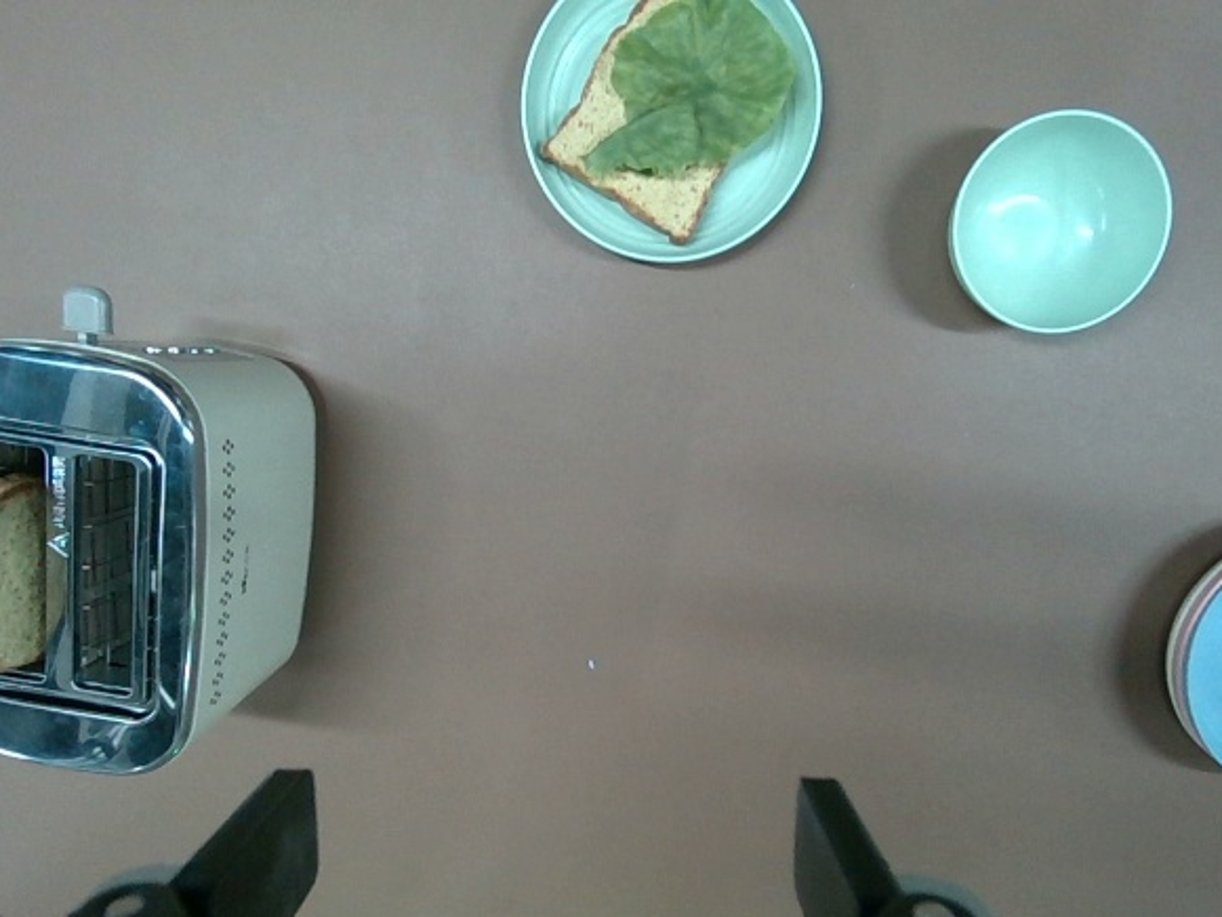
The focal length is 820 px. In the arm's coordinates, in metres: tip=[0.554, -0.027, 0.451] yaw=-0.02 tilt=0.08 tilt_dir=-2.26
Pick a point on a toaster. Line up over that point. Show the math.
Toaster: pixel (173, 453)
Where the gripper would land: (625, 504)
Gap right in the picture ≈ -0.239 m
Gap up in the picture ≈ 0.057 m
Picture right, in the arm's axes = (cos(yaw), sin(yaw)) = (cos(-0.02), sin(-0.02)) = (1.000, -0.020)
Picture up, in the arm's axes = (-sin(yaw), cos(yaw)) = (0.020, 1.000)
Move = gap right · picture right + gap up · picture up = -0.239 · (1.000, -0.020) + 0.057 · (0.020, 1.000) = (-0.238, 0.062) m
Target = tip + move = (0.554, -0.027) + (-0.238, 0.062) = (0.316, 0.035) m
Distance to move = √((-0.238)² + 0.062²) = 0.246 m
Lined up before the move (within 0.02 m)? 0.246 ≥ 0.02, so no
